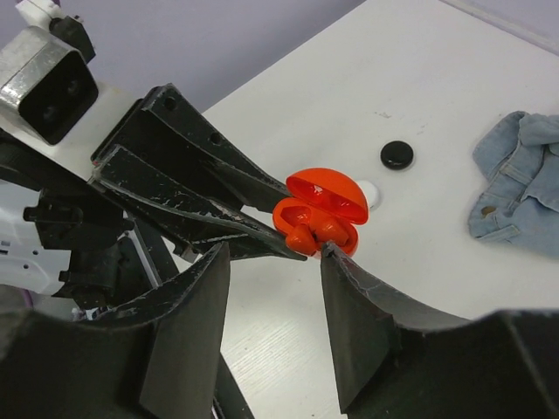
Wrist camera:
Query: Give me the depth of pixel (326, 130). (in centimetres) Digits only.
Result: 59.7
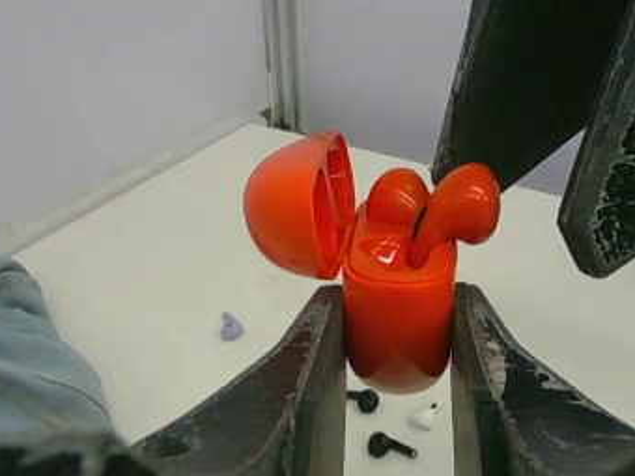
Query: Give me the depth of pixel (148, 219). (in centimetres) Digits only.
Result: 76.8
